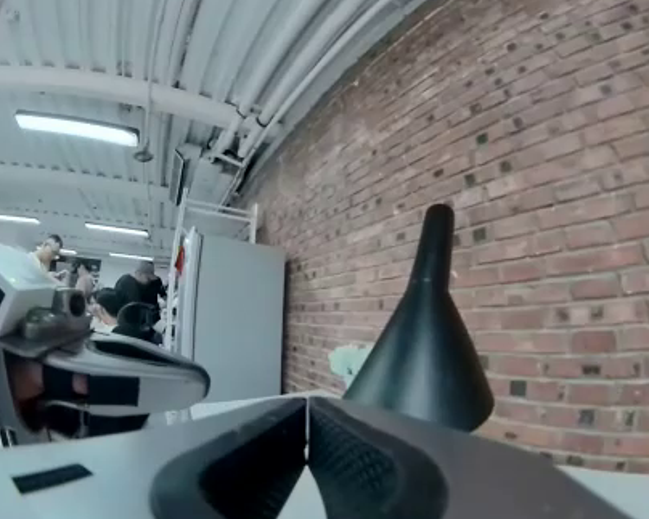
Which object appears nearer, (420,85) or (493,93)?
(493,93)

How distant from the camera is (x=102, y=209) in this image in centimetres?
357.4

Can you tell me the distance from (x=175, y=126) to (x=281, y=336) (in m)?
2.34

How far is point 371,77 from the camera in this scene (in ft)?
3.63

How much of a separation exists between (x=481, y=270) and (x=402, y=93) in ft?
2.67

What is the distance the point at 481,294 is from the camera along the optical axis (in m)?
0.61

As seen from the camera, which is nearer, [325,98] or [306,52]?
[306,52]

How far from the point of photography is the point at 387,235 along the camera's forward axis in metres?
0.91

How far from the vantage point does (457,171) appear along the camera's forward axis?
71.3 cm

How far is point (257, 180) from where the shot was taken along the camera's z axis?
2298 millimetres

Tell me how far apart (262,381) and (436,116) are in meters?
1.47

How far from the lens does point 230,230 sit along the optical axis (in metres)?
2.08

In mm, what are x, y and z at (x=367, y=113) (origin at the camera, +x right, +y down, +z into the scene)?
(215, -722, 1103)

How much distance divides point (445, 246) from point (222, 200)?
10.117 feet

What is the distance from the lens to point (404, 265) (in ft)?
2.73

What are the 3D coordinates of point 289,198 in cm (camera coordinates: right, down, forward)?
(-23.6, -42.4, 164.4)

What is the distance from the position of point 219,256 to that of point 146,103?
5.142 feet

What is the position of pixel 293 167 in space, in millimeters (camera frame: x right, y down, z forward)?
(-219, -658, 1676)

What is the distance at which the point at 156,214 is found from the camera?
405.7cm

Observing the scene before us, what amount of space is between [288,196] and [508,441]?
1.69 m

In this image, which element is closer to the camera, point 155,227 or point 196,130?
point 196,130

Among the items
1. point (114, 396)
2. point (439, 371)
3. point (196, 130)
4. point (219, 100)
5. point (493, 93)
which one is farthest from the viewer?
point (196, 130)

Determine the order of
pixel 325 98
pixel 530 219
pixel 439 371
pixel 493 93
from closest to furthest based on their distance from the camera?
pixel 439 371 → pixel 530 219 → pixel 493 93 → pixel 325 98
